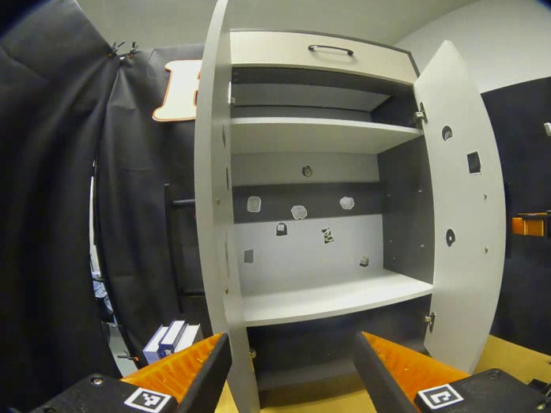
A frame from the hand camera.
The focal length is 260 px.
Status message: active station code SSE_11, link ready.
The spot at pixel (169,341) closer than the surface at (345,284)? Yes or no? Yes
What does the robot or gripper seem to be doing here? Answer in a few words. Opening or reaching into a cabinet
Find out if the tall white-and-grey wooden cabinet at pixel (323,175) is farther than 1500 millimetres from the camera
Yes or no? No
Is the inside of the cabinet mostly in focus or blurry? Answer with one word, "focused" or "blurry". focused
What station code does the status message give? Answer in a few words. SSE_11
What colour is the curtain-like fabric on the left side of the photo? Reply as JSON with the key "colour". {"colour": "black"}
